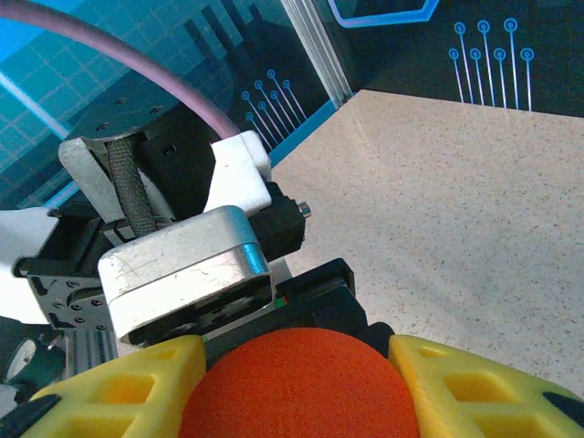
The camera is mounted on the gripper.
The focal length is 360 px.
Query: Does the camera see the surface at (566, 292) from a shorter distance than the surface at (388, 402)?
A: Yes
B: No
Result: B
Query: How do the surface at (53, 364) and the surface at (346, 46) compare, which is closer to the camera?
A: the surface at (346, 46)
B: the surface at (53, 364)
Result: B
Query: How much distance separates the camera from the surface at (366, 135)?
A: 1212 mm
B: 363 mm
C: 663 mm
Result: C
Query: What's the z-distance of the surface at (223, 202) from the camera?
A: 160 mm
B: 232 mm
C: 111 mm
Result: C
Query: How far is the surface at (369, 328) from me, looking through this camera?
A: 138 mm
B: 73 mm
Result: A
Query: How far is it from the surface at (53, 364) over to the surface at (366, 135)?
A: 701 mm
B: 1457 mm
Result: A
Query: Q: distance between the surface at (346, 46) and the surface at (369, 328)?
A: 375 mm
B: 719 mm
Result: B
